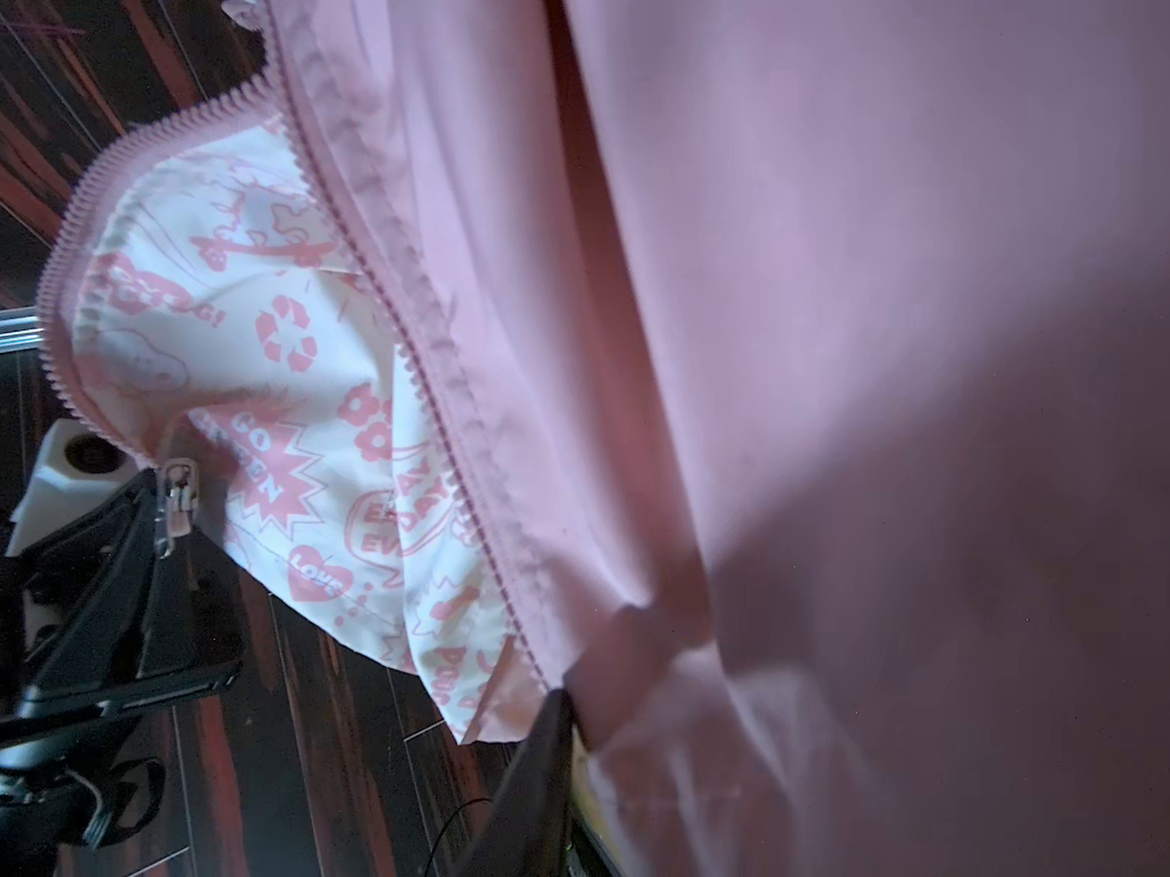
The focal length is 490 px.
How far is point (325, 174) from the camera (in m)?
0.093
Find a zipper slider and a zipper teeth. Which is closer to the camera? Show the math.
Zipper slider: pixel (178, 488), depth ≈ 18.4 cm
Zipper teeth: pixel (76, 229), depth ≈ 14.6 cm
Depths: 14.6 < 18.4
Answer: zipper teeth
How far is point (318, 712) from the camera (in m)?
0.617
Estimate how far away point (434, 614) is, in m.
0.183
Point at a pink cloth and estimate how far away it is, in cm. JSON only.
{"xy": [783, 269], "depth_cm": 5.5}
